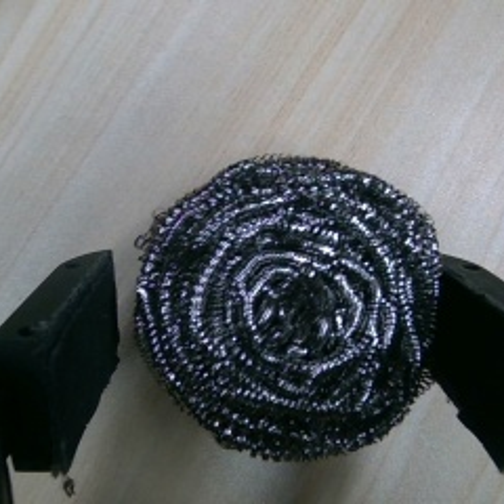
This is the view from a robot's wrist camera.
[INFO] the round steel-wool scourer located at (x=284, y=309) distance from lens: 3.1 inches
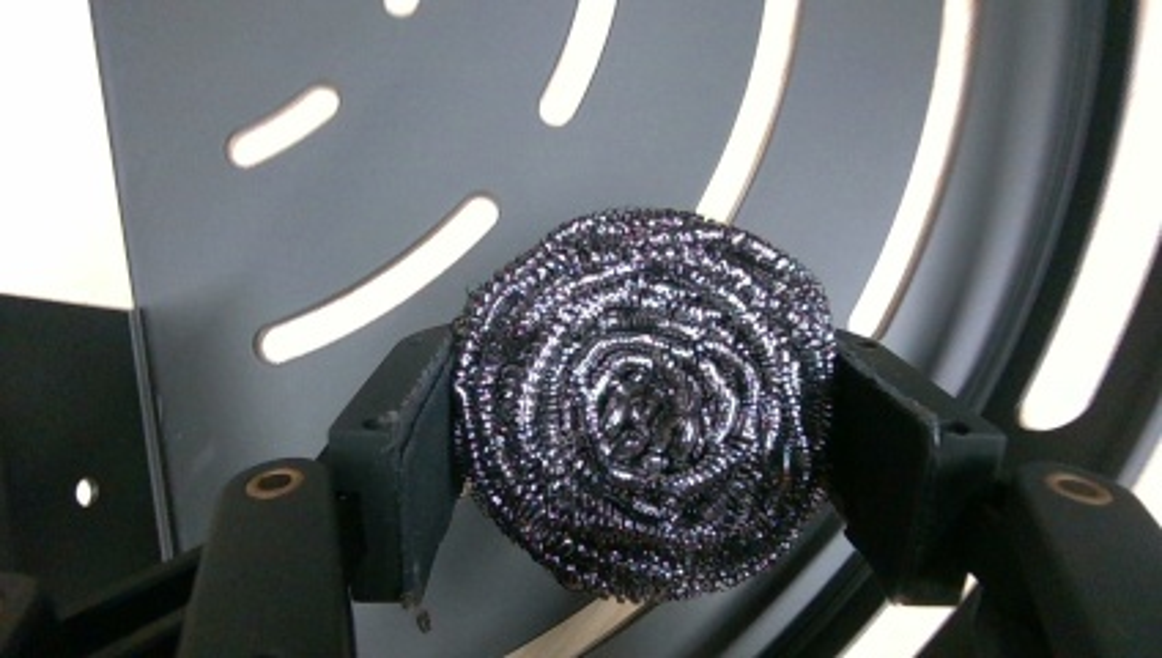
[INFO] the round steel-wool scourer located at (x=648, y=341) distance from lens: 3.2 inches
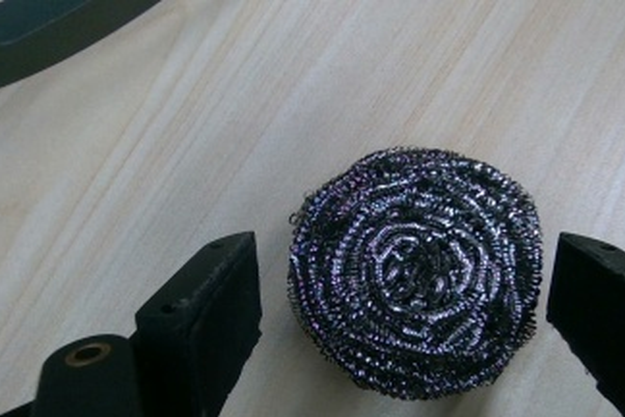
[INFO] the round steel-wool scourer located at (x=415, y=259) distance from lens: 3.5 inches
